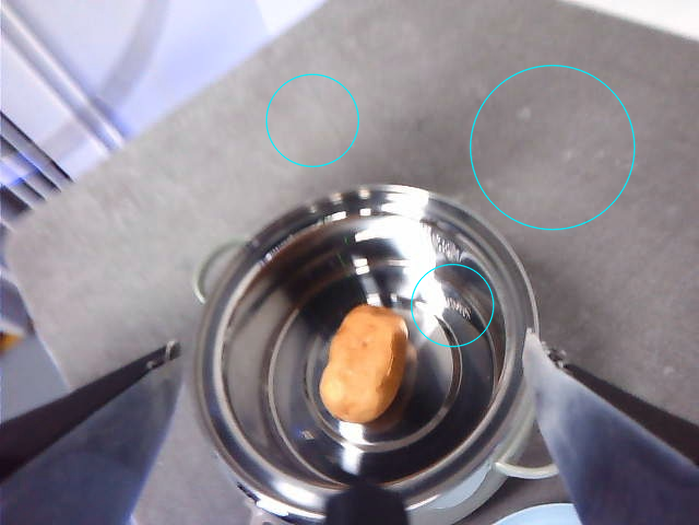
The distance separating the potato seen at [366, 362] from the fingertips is 22.5 cm.
